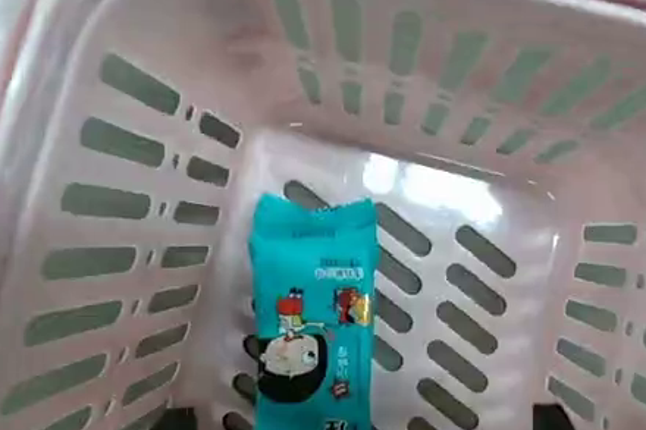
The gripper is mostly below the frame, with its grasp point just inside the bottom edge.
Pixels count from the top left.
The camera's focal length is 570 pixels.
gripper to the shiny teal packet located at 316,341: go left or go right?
Left.

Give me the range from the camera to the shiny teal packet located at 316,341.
~0.228 metres.

